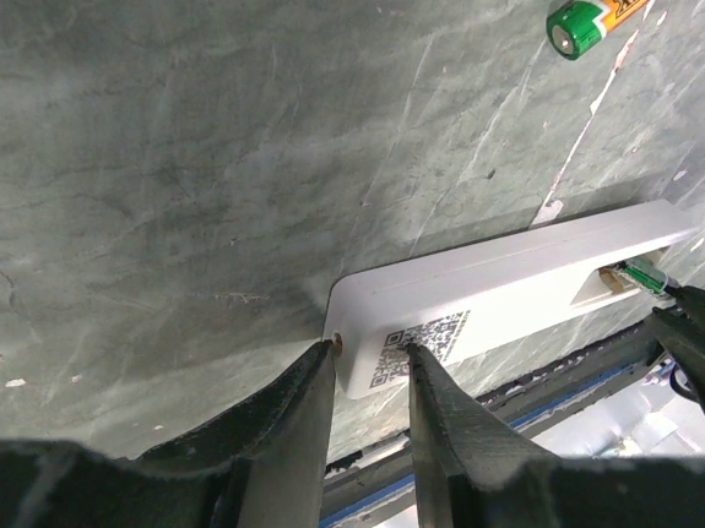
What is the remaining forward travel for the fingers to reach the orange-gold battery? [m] about 0.032 m
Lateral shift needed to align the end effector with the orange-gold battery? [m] right: 0.046 m
